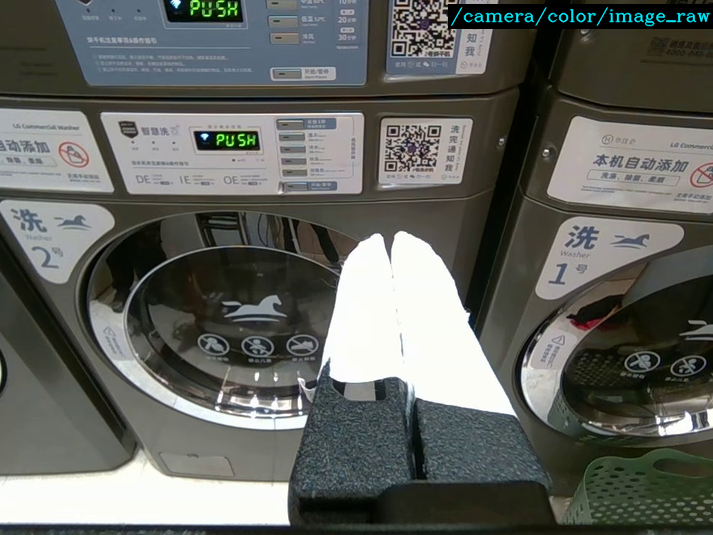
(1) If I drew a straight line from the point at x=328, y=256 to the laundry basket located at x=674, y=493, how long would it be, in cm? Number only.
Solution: 87.8
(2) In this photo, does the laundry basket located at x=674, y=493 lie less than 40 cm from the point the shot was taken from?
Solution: No.
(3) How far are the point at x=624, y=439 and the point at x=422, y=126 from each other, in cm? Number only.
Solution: 75.5
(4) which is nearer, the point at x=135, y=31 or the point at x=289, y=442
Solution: point at x=135, y=31
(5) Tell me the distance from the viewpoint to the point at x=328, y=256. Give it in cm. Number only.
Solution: 67.5
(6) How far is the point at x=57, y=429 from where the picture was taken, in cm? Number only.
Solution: 103.4
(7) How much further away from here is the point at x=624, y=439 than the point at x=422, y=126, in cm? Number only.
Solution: 38.3
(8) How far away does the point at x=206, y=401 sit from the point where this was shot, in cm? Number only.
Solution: 90.9
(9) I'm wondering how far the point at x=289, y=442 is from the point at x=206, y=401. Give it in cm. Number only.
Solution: 22.3
